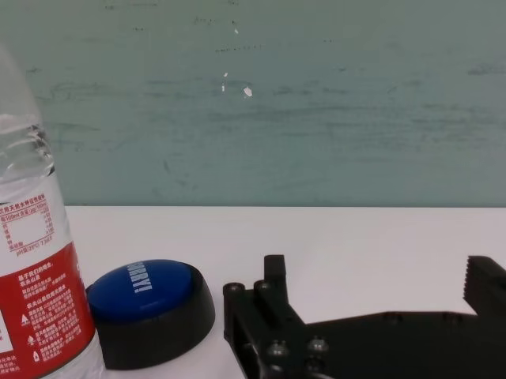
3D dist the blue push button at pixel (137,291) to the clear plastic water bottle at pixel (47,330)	0.069 m
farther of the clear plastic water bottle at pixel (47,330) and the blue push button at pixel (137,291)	the blue push button
